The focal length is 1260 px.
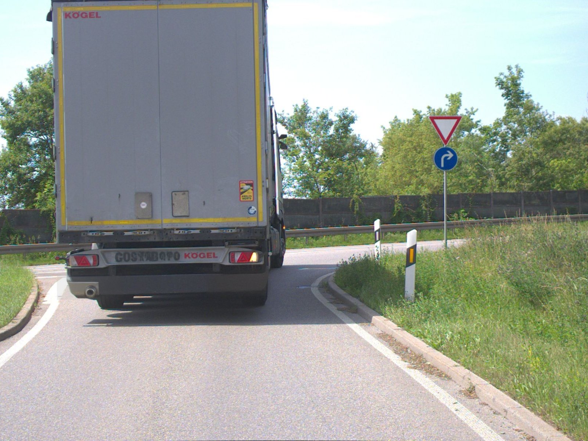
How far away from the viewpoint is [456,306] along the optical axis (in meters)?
13.9

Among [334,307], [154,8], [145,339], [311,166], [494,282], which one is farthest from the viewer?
[311,166]

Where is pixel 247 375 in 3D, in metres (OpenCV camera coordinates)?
(-0.40, 1.32, 10.79)

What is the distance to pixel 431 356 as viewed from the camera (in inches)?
458

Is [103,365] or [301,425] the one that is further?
[103,365]

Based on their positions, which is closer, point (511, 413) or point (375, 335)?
point (511, 413)

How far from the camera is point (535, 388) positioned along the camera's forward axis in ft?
29.1

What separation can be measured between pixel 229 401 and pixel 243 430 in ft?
4.50

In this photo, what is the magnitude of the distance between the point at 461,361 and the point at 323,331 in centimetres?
373

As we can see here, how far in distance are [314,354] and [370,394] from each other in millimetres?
2674

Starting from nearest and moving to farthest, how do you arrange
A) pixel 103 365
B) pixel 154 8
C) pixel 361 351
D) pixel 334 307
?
pixel 103 365
pixel 361 351
pixel 154 8
pixel 334 307

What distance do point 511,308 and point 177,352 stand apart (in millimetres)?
4855

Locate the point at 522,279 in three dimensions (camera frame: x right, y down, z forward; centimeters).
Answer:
(291, 74, 1609)

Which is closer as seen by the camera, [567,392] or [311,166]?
[567,392]

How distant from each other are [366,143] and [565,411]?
2034 inches

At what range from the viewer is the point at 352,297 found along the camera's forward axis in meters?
18.0

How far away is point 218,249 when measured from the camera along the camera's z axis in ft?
60.0

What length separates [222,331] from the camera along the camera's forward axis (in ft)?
47.2

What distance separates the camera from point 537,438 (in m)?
7.81

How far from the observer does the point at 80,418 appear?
8770 millimetres

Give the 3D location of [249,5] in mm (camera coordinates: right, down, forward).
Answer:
(-522, -2506, 14764)

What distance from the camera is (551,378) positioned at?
29.7ft

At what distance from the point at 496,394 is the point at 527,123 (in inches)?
2278
